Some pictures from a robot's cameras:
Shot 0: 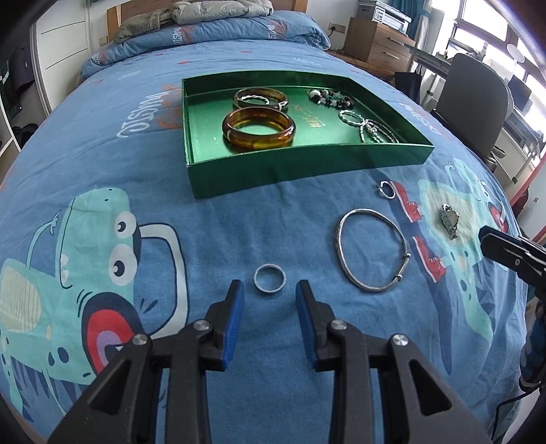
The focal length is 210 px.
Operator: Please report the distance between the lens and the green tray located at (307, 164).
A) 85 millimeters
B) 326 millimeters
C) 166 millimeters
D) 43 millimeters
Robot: C)
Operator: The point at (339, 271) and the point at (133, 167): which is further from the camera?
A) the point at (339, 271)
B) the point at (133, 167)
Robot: B)
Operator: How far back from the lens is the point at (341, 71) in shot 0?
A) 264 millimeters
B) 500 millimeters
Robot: B)
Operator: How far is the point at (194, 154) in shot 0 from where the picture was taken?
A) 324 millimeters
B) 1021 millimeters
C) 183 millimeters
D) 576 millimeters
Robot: C)
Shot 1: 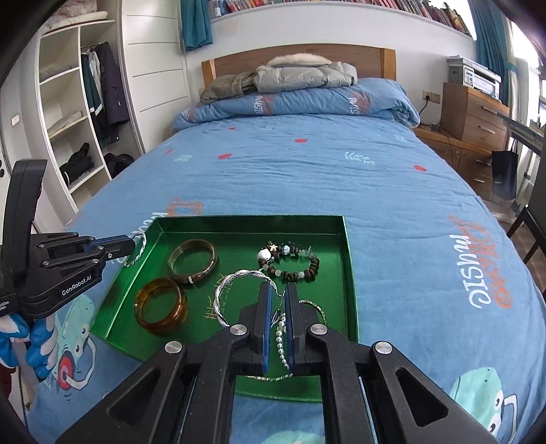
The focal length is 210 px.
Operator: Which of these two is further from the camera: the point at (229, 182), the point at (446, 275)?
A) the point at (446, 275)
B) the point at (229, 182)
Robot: B)
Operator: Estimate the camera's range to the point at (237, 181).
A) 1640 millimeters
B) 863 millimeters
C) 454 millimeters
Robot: C)
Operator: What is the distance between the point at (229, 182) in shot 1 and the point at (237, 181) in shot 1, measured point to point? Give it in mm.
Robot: 16 millimeters
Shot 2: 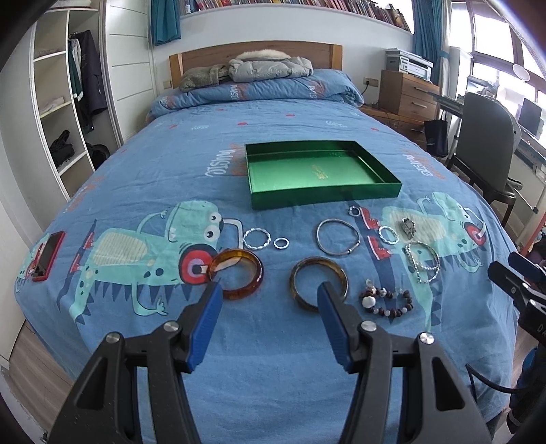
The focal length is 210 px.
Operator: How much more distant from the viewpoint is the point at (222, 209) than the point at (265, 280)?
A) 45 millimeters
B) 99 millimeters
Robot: B)
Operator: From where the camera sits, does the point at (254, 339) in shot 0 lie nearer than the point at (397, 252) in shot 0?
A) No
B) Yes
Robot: B)
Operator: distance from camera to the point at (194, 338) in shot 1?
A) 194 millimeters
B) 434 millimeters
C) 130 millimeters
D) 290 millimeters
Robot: A)
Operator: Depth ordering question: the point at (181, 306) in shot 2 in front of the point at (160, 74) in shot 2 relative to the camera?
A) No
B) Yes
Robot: B)
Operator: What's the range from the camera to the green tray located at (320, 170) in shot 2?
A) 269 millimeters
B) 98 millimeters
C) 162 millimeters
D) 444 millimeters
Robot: D)
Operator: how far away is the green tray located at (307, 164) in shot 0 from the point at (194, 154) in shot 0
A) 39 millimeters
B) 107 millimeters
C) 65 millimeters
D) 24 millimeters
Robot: B)
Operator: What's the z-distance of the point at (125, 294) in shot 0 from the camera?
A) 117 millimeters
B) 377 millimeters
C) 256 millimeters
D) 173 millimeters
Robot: A)
